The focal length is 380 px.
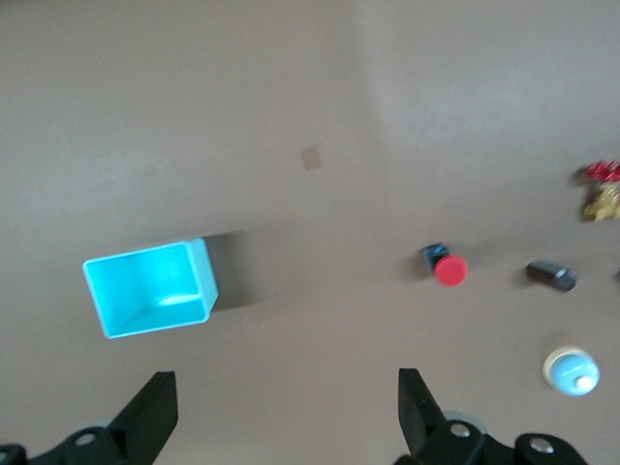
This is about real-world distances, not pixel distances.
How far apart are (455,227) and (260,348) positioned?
0.33 metres

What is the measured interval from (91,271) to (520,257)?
0.57m

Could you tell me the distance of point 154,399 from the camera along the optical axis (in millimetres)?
129

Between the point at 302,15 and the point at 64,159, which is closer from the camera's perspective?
the point at 302,15

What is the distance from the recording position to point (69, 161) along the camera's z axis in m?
0.52

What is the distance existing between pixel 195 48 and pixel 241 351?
0.43 meters

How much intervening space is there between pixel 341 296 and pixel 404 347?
0.398ft

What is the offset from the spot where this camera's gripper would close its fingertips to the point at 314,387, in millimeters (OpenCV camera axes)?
(12, 167, 407)

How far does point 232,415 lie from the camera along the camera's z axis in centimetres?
58.8

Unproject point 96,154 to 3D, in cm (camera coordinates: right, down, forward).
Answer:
(-30.2, -11.5, 51.9)

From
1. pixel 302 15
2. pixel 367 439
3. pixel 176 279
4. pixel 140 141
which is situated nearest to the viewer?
pixel 302 15

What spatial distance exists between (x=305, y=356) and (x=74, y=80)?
50.2 centimetres

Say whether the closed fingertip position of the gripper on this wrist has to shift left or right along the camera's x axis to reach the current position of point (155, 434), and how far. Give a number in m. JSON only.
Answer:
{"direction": "left", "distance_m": 0.044}

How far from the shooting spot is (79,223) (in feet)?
1.77

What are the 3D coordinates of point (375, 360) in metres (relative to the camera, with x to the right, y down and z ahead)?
(0.093, 0.185, 0.558)

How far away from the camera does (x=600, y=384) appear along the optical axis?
549 millimetres

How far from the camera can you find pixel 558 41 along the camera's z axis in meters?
0.47

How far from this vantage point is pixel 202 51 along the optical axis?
48.7 cm

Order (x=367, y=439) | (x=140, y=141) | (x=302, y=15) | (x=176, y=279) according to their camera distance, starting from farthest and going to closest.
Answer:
(x=367, y=439) > (x=176, y=279) > (x=140, y=141) > (x=302, y=15)

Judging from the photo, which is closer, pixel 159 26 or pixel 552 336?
pixel 159 26

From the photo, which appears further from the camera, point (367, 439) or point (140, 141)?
point (367, 439)

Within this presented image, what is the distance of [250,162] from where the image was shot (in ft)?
1.68

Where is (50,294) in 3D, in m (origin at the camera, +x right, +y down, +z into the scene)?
(-0.396, 0.087, 0.562)

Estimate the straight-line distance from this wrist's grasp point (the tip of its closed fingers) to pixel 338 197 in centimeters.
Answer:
37.2

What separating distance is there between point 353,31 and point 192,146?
259mm

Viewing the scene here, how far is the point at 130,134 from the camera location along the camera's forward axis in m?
0.51

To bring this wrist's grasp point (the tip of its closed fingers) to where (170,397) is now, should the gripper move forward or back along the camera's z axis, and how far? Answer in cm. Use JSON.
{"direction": "back", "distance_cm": 1.9}
